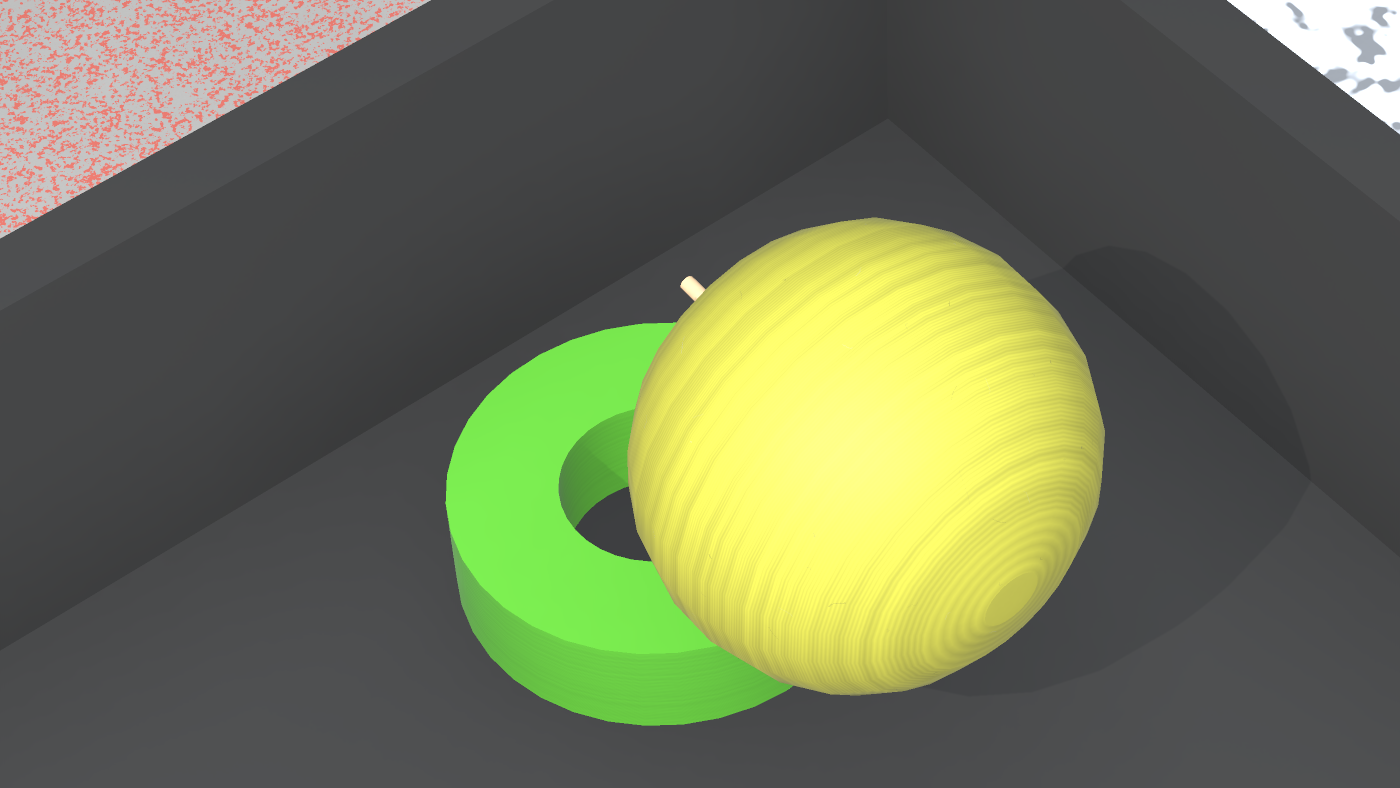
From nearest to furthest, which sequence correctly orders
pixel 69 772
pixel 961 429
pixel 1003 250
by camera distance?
pixel 961 429, pixel 69 772, pixel 1003 250

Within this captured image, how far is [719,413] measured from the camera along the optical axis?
54.8 cm

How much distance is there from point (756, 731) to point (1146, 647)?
0.210 ft

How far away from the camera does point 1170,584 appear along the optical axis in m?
0.625

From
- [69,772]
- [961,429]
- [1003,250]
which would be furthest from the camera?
[1003,250]

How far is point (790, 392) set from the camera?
0.544 metres

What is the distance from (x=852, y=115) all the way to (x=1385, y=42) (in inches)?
3.98

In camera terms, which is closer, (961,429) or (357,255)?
(961,429)

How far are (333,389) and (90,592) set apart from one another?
0.052 metres

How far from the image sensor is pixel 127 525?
2.061 ft

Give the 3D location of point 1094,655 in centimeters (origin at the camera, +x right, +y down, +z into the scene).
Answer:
(6.3, 4.2, 61.7)

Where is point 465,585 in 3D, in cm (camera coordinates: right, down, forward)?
(-3.7, 3.1, 61.7)

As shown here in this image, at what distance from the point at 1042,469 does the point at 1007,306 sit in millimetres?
24

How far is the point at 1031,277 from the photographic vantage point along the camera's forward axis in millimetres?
670

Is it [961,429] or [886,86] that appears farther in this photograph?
[886,86]

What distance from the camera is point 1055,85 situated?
64.1 cm

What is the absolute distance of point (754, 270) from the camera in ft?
1.838

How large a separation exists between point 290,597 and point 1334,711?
0.169m

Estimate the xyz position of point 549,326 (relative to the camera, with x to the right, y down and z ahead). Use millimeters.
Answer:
(-26, -12, 667)

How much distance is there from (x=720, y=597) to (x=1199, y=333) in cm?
12.5

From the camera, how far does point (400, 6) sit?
5.388 feet

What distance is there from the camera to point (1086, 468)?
1.840 feet
